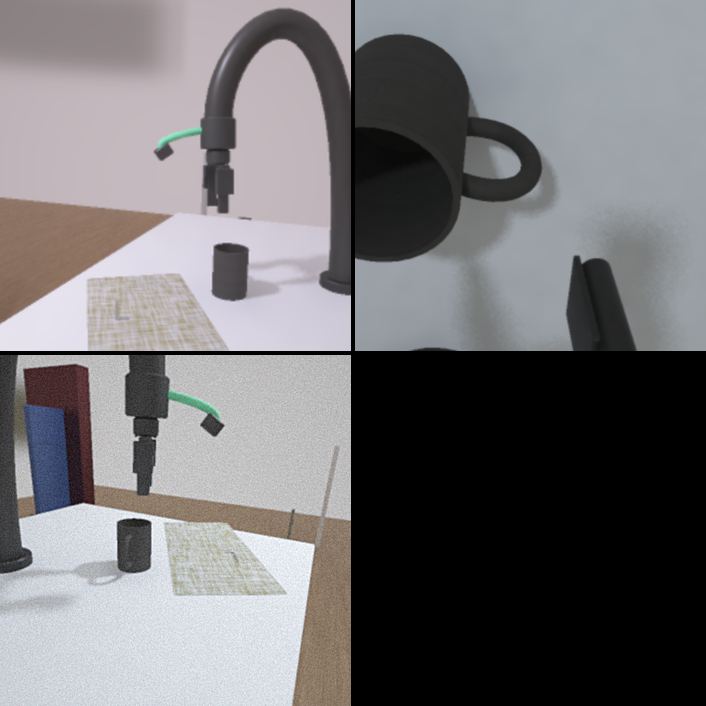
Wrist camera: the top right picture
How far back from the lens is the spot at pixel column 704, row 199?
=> 0.335 m
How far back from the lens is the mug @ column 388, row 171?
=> 0.280 m
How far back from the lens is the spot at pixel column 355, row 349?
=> 0.397 m
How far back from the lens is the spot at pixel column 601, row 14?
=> 0.269 m
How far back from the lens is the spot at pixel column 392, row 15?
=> 0.262 m
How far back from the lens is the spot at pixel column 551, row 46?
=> 0.276 m
